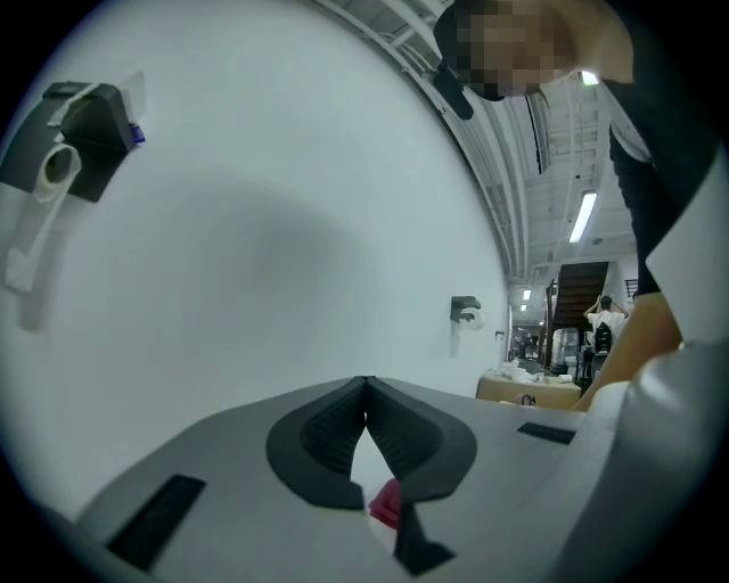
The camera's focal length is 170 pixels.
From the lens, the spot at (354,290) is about 33.5 cm away.
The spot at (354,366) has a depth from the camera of 32.6 cm.
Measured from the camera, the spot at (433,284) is 57.4 cm away.
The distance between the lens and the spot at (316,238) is 28.2 cm.
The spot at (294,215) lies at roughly 25.5 cm from the camera.
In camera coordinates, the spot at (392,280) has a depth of 41.7 cm.
